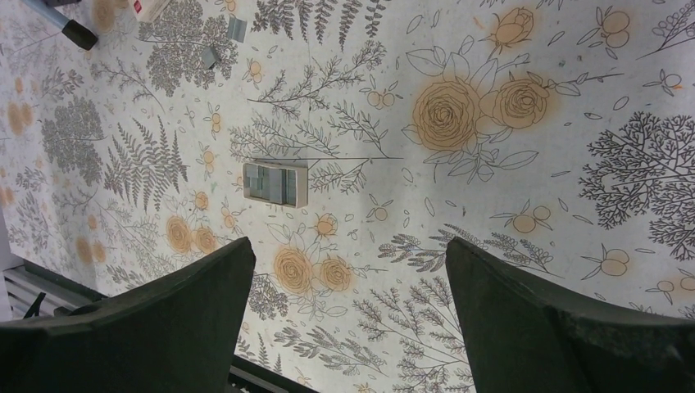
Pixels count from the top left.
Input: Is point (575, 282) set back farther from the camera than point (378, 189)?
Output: no
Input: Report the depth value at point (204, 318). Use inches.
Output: 3.9 in
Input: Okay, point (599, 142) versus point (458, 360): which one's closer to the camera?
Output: point (599, 142)
